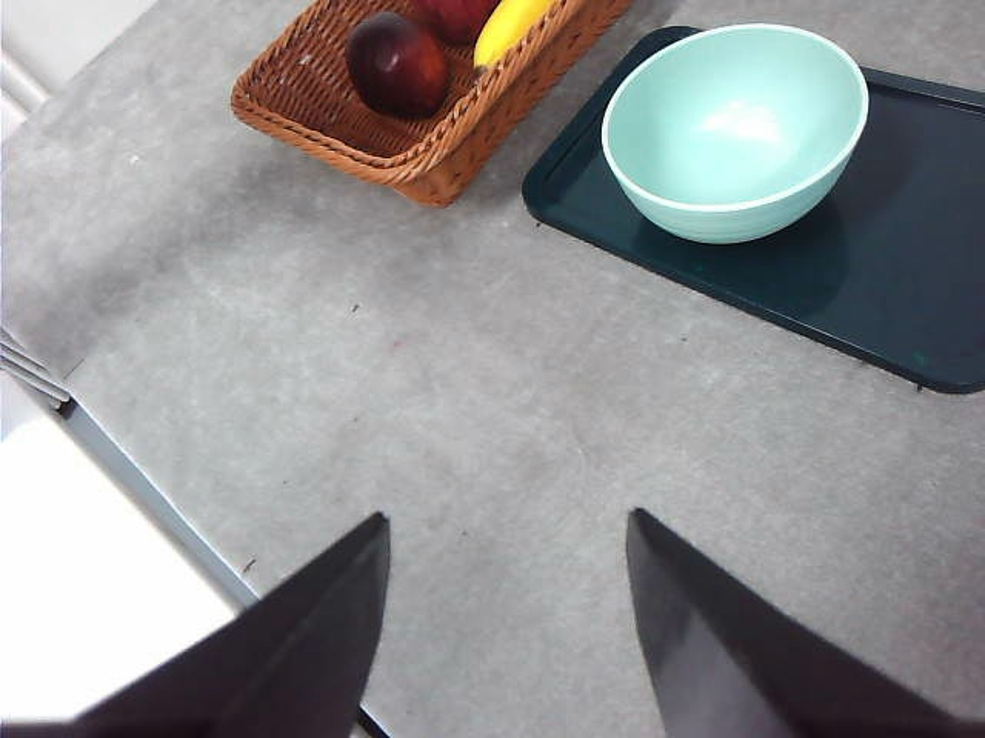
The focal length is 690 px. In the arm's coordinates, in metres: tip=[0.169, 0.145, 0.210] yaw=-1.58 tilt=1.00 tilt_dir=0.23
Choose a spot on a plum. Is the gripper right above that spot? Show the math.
Plum: at (397, 65)
Going straight down, the gripper lands at: (668, 695)
Gap right in the image: about -0.112 m
Gap up in the image: about 0.354 m
Image right, in the arm's axes = (cos(yaw), sin(yaw)) = (cos(-1.58), sin(-1.58)) = (-0.009, -1.000)
Image up, in the arm's axes = (-sin(yaw), cos(yaw)) = (1.000, -0.009)
Move = gap right * image right + gap up * image up = -0.112 * (-0.009, -1.000) + 0.354 * (1.000, -0.009) = (0.355, 0.109) m
Target = tip + move = (0.169, 0.145) + (0.355, 0.109) = (0.524, 0.254) m
Length of the move = sqrt(0.355^2 + 0.109^2) = 0.371 m
Lined up (within 0.02 m)? 0.371 >= 0.02, so no
